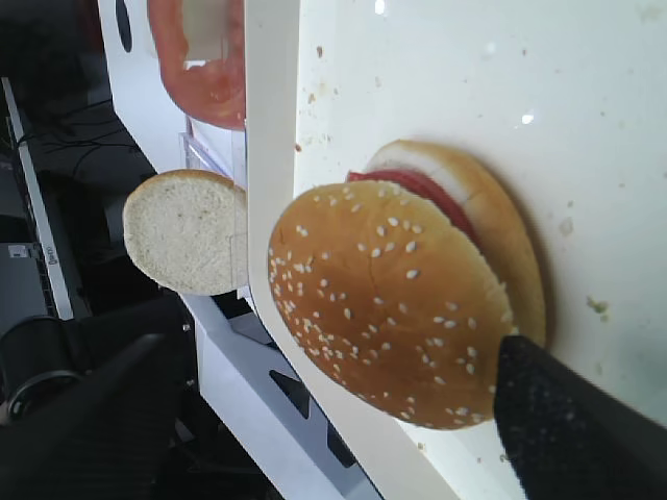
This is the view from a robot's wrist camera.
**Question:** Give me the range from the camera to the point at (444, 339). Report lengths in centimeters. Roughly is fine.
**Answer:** 13

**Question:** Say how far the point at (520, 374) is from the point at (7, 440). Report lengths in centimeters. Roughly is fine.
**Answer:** 9

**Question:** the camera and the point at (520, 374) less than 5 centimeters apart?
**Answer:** no

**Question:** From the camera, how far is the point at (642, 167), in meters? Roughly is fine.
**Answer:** 0.12

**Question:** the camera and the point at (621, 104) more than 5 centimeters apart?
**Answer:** yes

